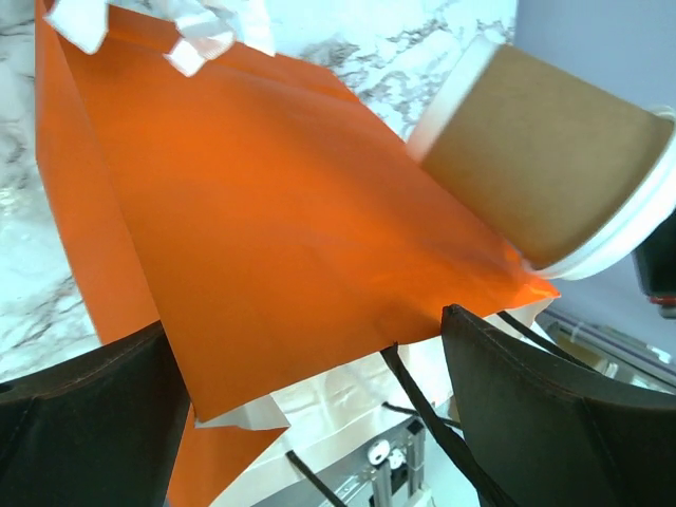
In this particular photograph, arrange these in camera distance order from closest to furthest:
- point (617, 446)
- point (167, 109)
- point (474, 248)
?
point (617, 446)
point (167, 109)
point (474, 248)

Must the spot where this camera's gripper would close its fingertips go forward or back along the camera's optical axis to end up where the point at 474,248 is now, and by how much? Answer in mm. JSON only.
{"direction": "forward", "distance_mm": 56}

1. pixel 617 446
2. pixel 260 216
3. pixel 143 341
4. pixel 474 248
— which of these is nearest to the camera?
pixel 617 446

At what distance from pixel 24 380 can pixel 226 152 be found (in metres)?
0.12

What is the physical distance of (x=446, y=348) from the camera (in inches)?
5.64

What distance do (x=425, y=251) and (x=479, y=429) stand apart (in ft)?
0.29

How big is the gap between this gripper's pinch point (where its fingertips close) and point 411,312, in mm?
32

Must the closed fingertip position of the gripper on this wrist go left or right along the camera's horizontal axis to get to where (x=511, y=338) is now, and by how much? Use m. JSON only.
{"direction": "right", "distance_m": 0.050}

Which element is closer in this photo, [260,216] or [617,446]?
[617,446]

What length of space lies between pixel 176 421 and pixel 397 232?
11.5cm

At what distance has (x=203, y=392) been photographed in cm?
9.8

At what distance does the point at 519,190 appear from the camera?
0.579 feet

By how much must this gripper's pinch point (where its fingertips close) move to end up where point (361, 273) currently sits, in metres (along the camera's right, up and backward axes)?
(0.014, 0.013, -0.007)

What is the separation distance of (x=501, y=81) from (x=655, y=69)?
0.51m

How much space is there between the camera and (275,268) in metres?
0.14

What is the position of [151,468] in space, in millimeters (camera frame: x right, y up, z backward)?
(-49, -54, -105)

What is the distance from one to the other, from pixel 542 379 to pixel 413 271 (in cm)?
9.4

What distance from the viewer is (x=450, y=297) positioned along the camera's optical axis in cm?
16.8

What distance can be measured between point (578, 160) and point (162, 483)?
0.18 m

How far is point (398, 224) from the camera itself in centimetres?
19.2

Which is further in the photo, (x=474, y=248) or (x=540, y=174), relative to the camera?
(x=474, y=248)

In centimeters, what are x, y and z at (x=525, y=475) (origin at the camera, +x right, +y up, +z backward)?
(3.7, -4.4, -8.2)

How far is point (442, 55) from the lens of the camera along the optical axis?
0.51 m

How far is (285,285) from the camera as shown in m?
0.14

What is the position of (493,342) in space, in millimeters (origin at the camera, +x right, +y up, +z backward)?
(38, -21, -102)

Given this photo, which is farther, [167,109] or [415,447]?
[415,447]

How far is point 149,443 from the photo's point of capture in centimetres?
10.4
